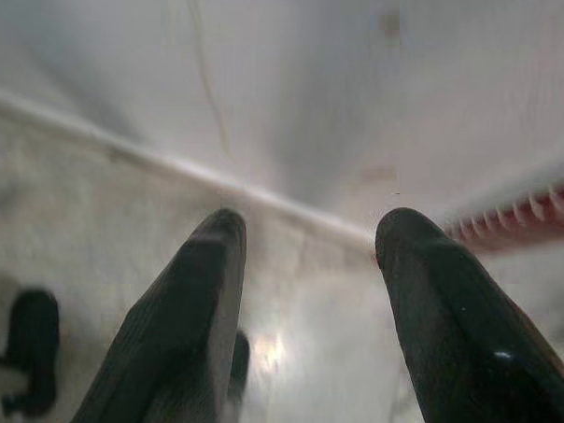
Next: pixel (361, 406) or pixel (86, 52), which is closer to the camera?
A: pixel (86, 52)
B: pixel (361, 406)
A
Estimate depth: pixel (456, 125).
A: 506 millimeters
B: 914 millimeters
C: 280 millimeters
C
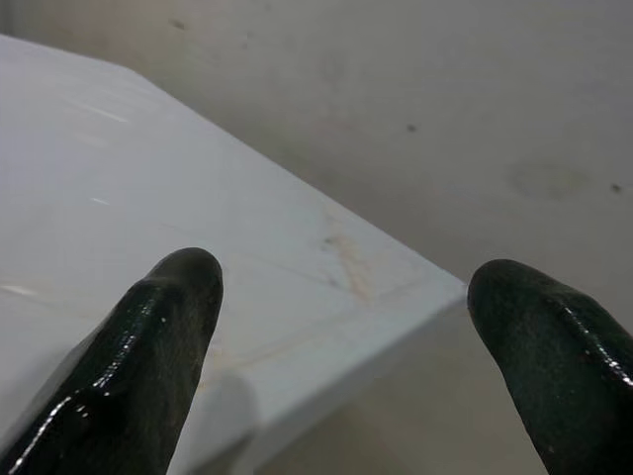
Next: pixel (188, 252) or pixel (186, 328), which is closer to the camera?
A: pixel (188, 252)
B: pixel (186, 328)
B
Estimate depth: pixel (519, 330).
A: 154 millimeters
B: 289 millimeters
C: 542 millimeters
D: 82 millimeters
D
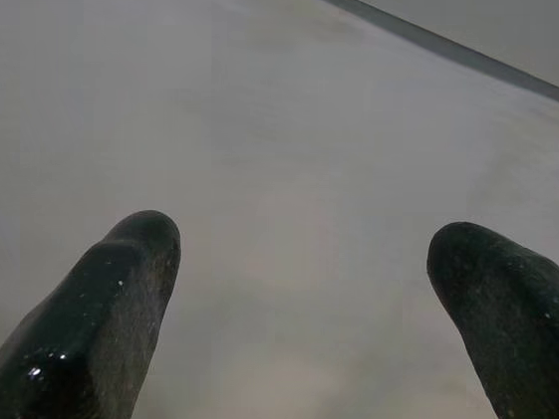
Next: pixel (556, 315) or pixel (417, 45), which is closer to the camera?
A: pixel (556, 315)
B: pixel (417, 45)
A
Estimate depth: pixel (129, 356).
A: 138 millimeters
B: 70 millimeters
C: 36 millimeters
B
